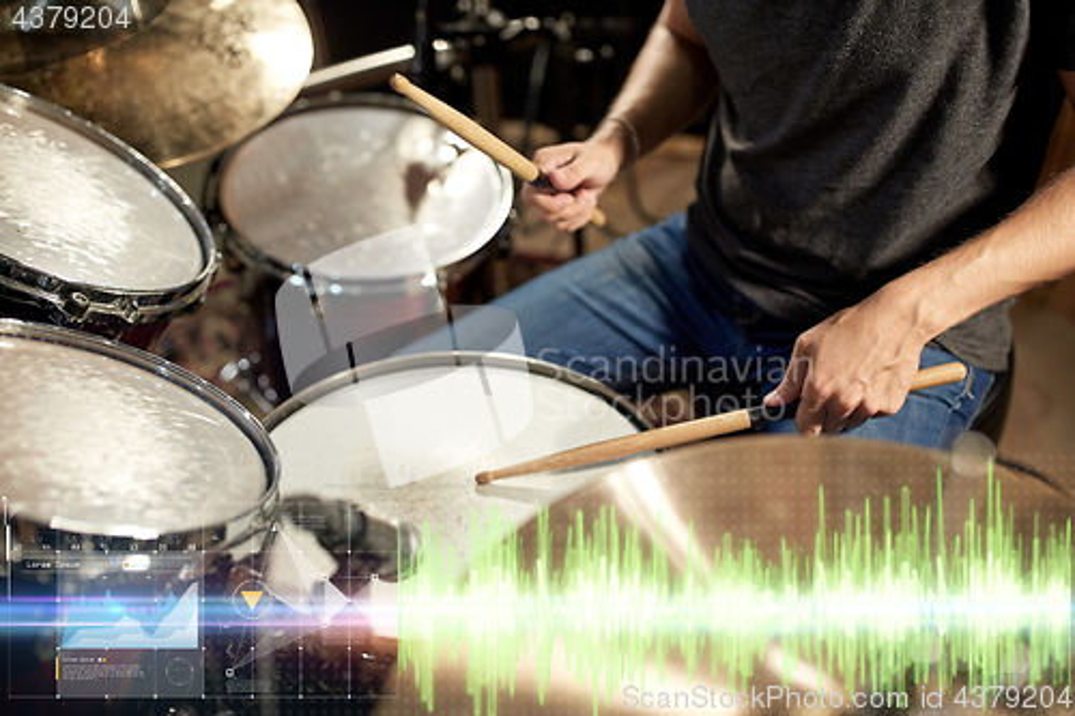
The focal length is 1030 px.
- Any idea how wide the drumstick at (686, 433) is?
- Approx. 1.5 cm
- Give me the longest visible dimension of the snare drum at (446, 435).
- Approx. 33.9 cm
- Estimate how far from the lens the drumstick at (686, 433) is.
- Approx. 81.6 cm
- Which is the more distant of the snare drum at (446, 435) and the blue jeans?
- The blue jeans
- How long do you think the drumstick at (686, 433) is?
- Approx. 39.7 cm
